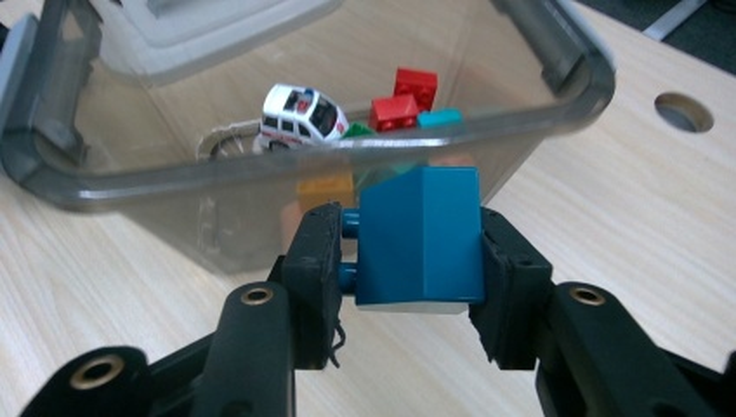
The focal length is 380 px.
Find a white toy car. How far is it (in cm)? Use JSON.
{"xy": [302, 122], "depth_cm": 25.5}
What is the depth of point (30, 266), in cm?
23.9
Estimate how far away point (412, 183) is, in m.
0.088
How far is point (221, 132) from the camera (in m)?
0.298
